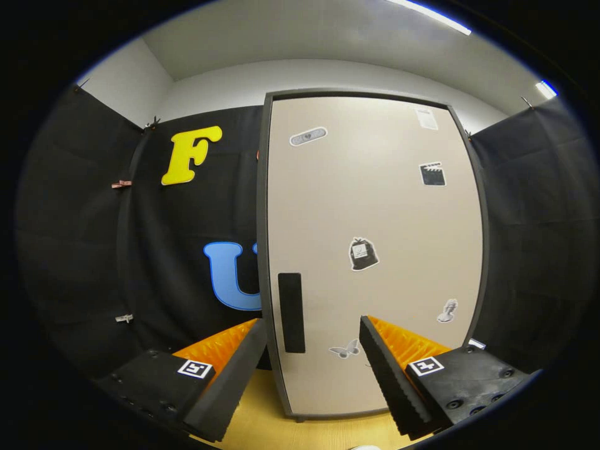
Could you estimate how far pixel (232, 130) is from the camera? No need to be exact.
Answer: around 81 cm
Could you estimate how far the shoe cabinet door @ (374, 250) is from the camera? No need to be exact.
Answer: around 27 cm
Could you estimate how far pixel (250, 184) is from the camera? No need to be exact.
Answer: around 77 cm
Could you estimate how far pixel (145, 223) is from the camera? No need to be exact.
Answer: around 75 cm
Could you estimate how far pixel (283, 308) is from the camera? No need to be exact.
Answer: around 27 cm
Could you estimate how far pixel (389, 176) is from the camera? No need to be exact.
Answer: around 28 cm
